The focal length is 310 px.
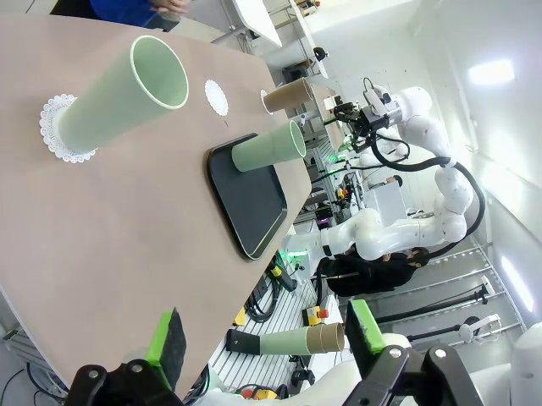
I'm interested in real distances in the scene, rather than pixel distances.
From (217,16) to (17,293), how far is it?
136.62 inches

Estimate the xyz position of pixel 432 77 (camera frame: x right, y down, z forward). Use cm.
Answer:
(270.4, -214.1, 414.6)

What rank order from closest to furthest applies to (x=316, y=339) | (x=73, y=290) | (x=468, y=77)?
(x=73, y=290), (x=316, y=339), (x=468, y=77)

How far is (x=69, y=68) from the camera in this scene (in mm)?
328

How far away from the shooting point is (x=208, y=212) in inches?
22.80

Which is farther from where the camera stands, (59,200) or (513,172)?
(513,172)

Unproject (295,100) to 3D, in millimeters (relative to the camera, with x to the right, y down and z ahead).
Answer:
(103, -375, 1005)

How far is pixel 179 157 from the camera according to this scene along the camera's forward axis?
0.536m

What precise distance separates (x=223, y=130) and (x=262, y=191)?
21.0 cm

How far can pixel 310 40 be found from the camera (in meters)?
3.954

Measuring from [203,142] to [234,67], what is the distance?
43.7cm

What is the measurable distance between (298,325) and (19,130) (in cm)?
117.7

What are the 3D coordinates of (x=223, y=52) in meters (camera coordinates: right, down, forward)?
(-0.129, -0.492, 0.874)

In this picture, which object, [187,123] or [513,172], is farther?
[513,172]

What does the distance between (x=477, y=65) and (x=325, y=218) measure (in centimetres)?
273.6

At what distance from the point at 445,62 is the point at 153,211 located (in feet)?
15.386

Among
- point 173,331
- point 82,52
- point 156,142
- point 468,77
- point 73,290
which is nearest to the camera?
point 173,331

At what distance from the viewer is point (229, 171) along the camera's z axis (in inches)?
27.34

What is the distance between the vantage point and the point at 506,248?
126.71 inches

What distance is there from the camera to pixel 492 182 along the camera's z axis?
3.259 metres

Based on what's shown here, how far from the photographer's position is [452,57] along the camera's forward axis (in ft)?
10.903

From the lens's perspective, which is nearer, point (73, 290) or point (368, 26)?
point (73, 290)

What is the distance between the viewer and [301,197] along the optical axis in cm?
122.1
